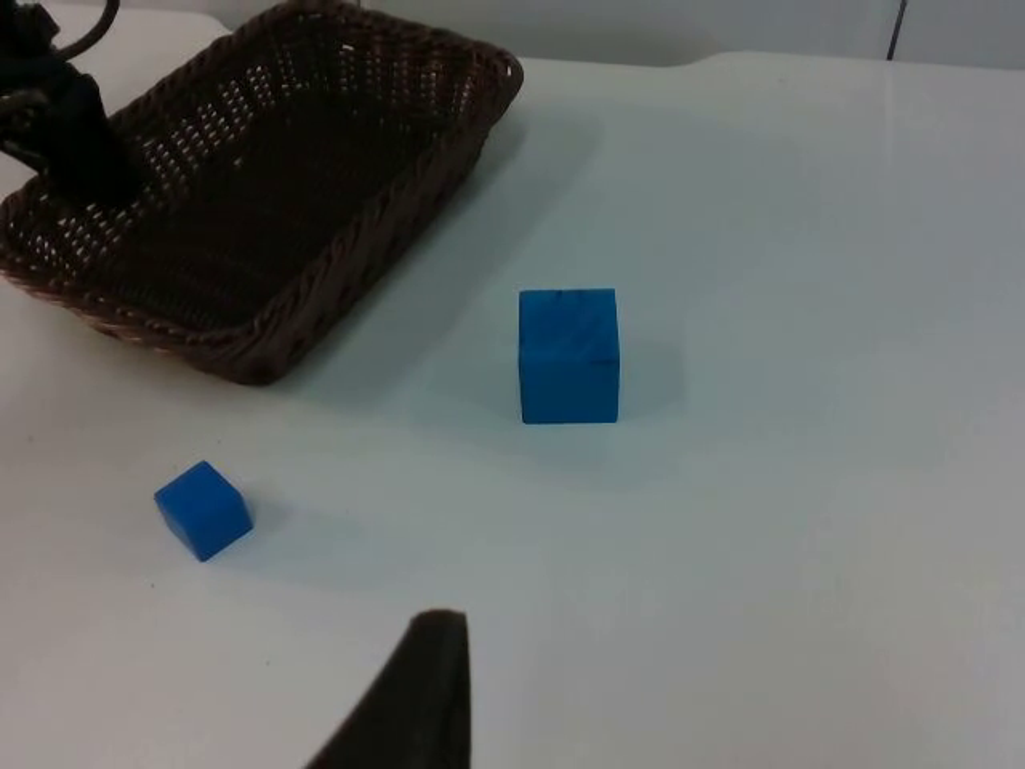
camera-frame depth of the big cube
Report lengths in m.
0.468 m

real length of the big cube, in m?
0.068 m

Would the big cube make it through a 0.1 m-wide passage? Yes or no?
Yes

